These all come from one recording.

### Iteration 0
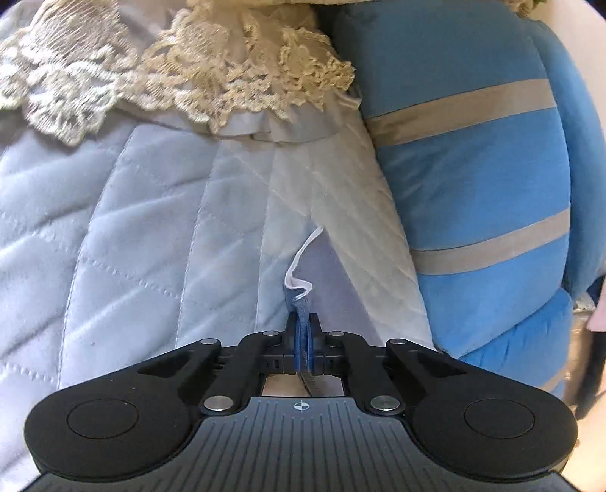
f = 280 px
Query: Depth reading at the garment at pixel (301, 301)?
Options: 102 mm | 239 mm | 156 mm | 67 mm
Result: 156 mm
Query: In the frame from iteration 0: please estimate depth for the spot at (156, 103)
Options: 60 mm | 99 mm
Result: 99 mm
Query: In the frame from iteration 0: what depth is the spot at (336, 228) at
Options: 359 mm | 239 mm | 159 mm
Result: 239 mm

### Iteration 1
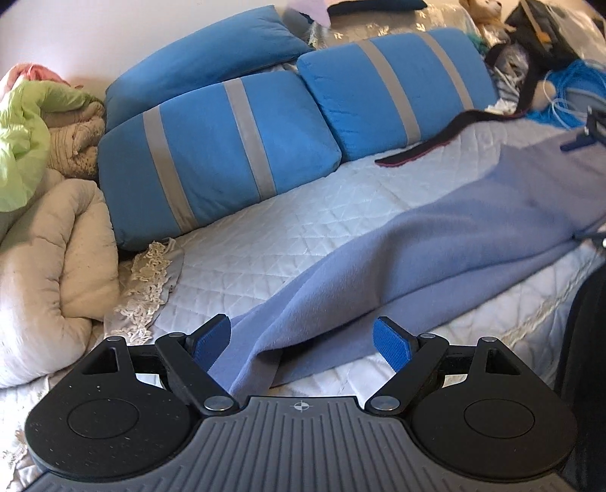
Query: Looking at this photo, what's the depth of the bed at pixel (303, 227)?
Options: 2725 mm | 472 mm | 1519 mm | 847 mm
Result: 472 mm
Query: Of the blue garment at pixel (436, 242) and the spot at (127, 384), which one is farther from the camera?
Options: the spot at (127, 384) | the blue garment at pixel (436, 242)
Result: the blue garment at pixel (436, 242)

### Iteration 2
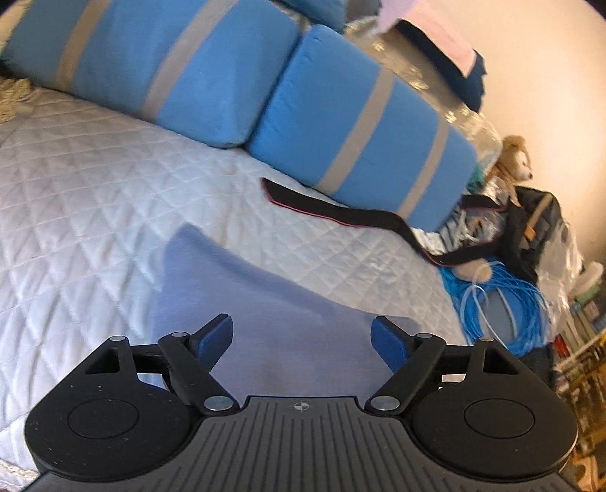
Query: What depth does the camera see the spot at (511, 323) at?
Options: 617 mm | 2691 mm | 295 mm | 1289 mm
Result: 617 mm
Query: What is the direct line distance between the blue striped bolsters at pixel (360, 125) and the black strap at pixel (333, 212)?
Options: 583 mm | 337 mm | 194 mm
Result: 194 mm
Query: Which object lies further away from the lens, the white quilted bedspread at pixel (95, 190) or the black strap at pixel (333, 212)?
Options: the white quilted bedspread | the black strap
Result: the black strap
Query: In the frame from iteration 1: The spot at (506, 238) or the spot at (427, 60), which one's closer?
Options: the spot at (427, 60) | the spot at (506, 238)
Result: the spot at (506, 238)
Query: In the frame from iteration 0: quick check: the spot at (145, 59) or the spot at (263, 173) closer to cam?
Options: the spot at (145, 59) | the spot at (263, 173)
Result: the spot at (145, 59)
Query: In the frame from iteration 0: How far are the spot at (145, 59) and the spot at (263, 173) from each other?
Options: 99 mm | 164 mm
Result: 99 mm
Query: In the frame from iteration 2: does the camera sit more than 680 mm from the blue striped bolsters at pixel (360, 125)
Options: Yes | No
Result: No
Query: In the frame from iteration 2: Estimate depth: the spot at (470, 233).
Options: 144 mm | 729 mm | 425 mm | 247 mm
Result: 729 mm
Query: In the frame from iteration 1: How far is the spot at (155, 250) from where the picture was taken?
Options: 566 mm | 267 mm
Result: 566 mm
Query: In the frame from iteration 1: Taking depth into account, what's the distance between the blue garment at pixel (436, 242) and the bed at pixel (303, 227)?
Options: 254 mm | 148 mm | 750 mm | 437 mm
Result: 254 mm
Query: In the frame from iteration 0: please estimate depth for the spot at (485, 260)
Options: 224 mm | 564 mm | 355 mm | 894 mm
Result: 355 mm
